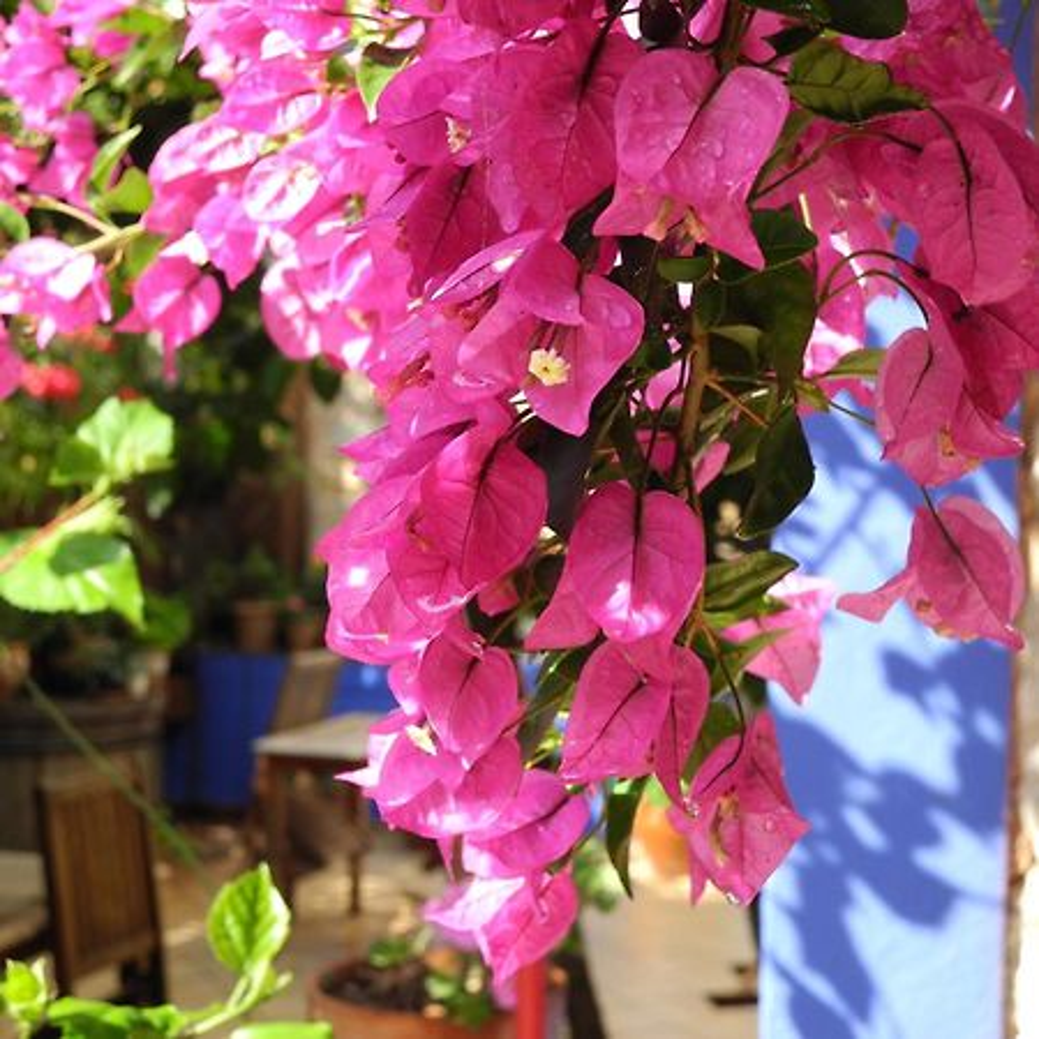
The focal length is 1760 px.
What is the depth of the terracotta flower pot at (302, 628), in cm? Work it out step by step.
Edges: (305, 611), (305, 650)
Physical size ≈ 16.2 cm
Apparent size = 650 - 611 = 39 px
Distance = focal length · physical size / apparent size = 1760 · 16.2 / 39 = 731.1 cm
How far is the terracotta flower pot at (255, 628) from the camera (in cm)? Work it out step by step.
Edges: (255, 598), (255, 652)
Physical size ≈ 21.9 cm
Apparent size = 652 - 598 = 54 px
Distance = focal length · physical size / apparent size = 1760 · 21.9 / 54 = 713.8 cm
